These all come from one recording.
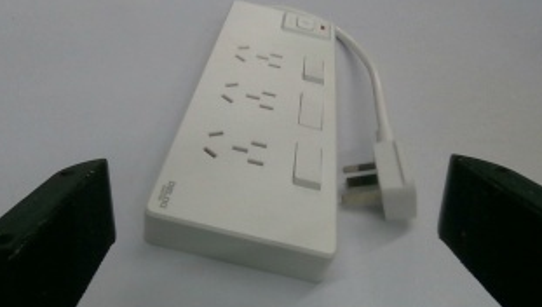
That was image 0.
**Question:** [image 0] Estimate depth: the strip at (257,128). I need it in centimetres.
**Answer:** 20.8

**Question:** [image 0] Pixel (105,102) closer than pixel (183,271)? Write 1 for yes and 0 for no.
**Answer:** 0

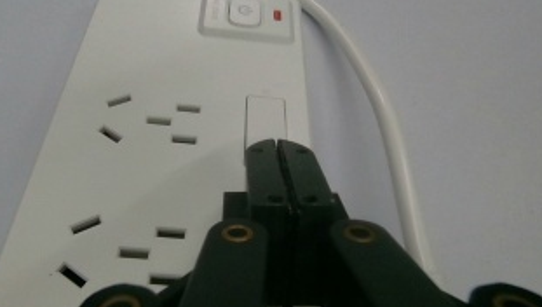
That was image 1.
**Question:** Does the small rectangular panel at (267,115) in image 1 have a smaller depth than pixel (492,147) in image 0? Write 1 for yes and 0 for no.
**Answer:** 1

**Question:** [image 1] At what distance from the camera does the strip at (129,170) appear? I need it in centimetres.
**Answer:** 11.0

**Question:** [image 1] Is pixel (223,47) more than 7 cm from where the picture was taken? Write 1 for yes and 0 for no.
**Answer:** 1

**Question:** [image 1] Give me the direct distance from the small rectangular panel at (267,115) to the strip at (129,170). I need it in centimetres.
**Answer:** 4.9

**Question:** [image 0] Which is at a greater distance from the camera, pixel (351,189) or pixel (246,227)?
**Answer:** pixel (351,189)

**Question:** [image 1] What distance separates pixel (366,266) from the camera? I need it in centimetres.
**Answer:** 6.4

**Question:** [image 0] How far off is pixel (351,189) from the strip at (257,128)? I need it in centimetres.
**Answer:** 6.5

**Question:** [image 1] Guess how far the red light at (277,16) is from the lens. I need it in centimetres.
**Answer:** 15.8

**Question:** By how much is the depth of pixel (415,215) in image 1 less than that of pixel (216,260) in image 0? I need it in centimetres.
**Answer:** 5.8

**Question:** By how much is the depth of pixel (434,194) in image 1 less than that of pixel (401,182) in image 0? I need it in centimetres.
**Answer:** 3.6

